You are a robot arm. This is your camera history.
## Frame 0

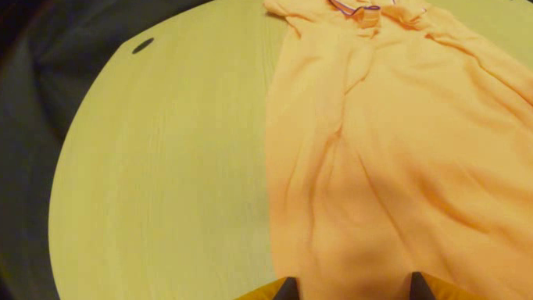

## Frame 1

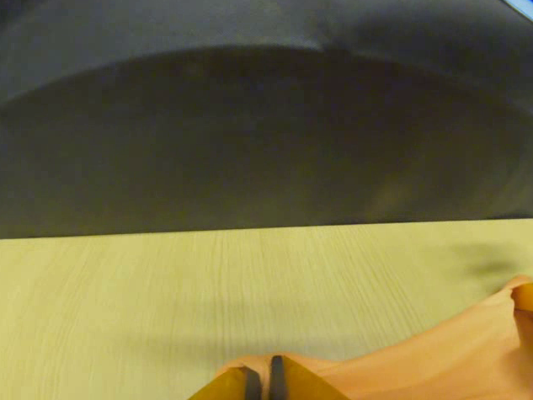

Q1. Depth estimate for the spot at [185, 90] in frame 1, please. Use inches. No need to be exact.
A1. 6 in

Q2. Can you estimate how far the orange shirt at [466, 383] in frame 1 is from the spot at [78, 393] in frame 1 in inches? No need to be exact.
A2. 12 in

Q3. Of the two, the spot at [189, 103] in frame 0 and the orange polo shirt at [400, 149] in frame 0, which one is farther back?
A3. The spot at [189, 103] in frame 0

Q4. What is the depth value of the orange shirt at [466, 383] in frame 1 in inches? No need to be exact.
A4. 4 in

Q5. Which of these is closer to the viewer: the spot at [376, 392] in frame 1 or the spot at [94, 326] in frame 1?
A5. The spot at [376, 392] in frame 1

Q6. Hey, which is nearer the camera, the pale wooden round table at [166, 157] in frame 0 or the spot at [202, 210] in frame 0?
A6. The spot at [202, 210] in frame 0

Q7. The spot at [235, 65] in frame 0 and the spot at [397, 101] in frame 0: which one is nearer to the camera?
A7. The spot at [397, 101] in frame 0

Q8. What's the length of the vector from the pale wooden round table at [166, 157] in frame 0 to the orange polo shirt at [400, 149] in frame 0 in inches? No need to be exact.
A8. 8 in

